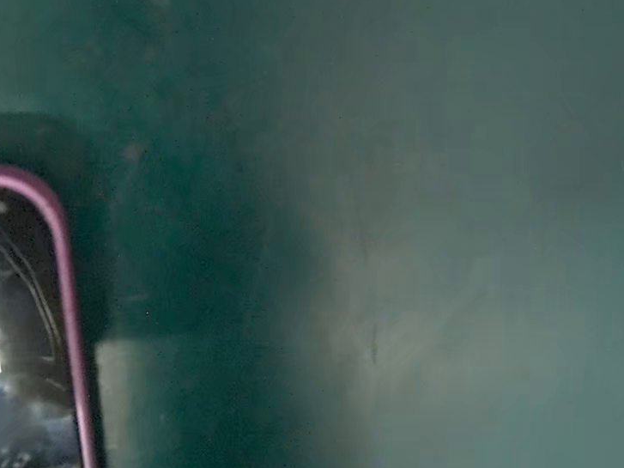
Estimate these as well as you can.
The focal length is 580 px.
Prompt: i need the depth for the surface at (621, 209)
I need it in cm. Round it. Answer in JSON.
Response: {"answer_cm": 15}

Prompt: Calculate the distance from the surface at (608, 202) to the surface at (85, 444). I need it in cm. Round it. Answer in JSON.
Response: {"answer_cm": 13}

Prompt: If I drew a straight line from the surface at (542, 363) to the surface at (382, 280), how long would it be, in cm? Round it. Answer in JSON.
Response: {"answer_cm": 5}

